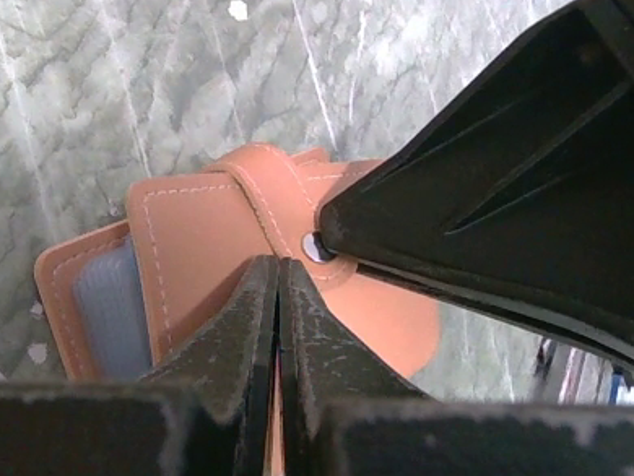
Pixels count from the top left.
how far away is the spot at (586,65) from the camera in this shot
I need it in cm. Roughly is fine. About 13 centimetres from the camera.
Depth of the spot at (226,247) from the viewer? I need it in cm. Roughly is fine. That's 15 centimetres.
how far away is the spot at (130,85) from the camera in this shot
I need it in cm. Roughly is fine. About 15 centimetres from the camera.
the depth at the spot at (78,177)? I need it in cm. Roughly is fine. The camera is 14 centimetres from the spot at (78,177).
Which one is less deep in the scene, the spot at (5,85) or the spot at (273,250)? The spot at (5,85), it seems.
what depth is the spot at (457,103) at
I need it in cm. Roughly is fine. About 14 centimetres.
Not the pixel distance, the real one: how far is the spot at (78,177) from the spot at (586,65)? I need it in cm. Roughly is fine. Somewhere around 11 centimetres.
